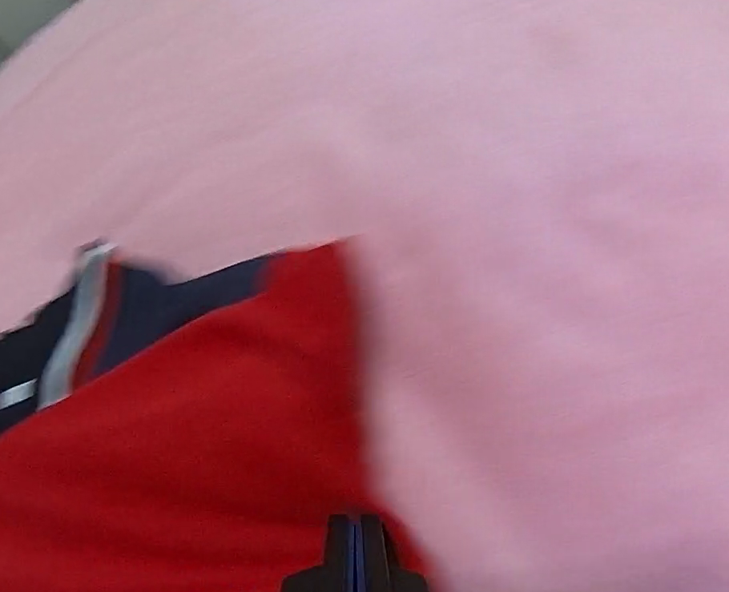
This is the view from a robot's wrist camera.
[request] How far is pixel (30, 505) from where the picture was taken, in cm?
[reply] 12.8 cm.
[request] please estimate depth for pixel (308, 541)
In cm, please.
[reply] 11.4 cm.
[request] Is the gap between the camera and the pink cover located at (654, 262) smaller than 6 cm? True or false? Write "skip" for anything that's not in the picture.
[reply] False.
